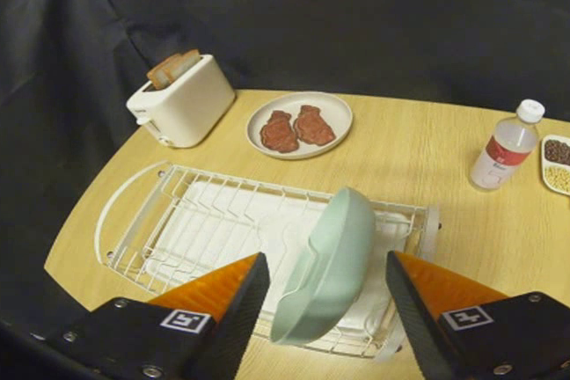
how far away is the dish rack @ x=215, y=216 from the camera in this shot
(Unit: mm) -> 429 millimetres
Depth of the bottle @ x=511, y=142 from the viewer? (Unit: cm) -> 28.7 centimetres
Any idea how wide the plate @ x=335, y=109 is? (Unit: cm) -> 20.1 centimetres
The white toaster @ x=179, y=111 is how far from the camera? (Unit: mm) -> 487 millimetres
